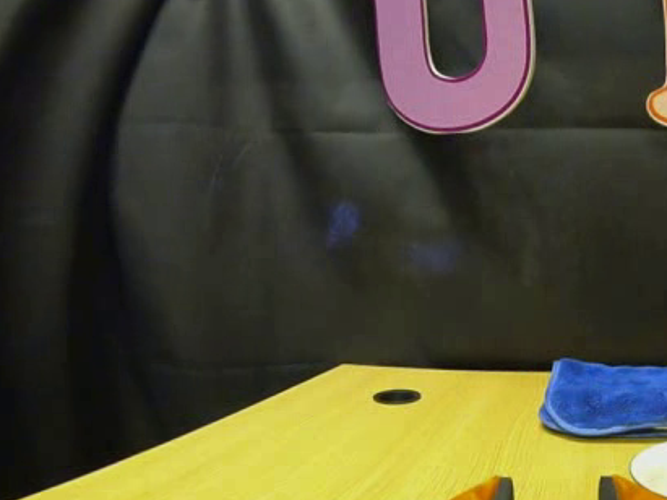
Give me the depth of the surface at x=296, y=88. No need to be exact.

71cm

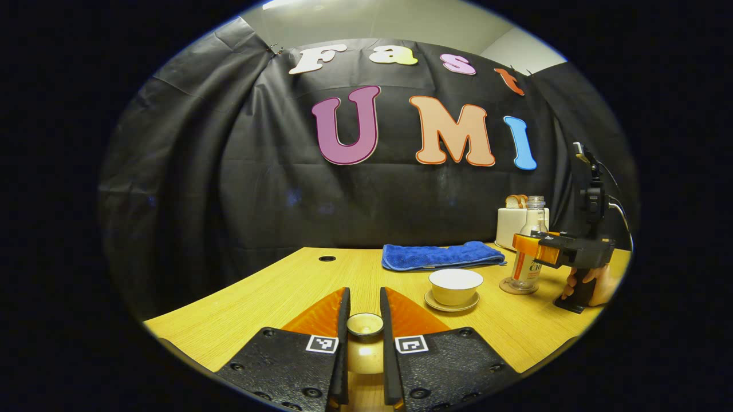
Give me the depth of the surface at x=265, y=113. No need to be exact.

56cm

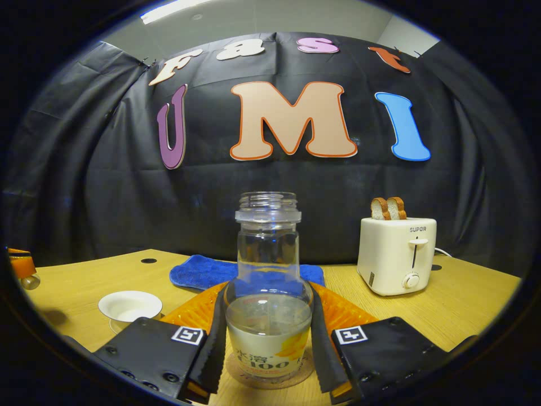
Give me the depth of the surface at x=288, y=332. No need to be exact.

9cm

